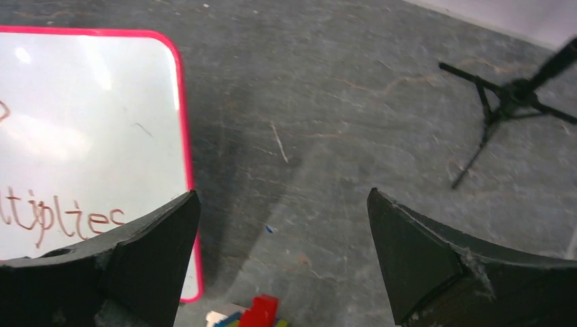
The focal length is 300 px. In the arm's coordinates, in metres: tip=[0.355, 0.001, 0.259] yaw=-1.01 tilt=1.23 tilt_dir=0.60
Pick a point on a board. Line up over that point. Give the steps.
Board: pixel (94, 139)
Spot straight below the gripper: (307, 241)
Error right in the picture ≈ -0.205 m
Error up in the picture ≈ 0.087 m
Picture right, in the arm's axes = (cos(yaw), sin(yaw)) = (cos(-1.01), sin(-1.01)) = (0.532, -0.847)
Picture up, in the arm's axes = (-sin(yaw), cos(yaw)) = (0.847, 0.532)
Move = error right × picture right + error up × picture up = -0.205 × (0.532, -0.847) + 0.087 × (0.847, 0.532) = (-0.035, 0.220) m
New position = tip + move = (0.355, 0.001) + (-0.035, 0.220) = (0.320, 0.221) m
Distance to move = √((-0.035)² + 0.220²) = 0.223 m
Lined up before moving (within 0.02 m)? 0.223 ≥ 0.02, so no
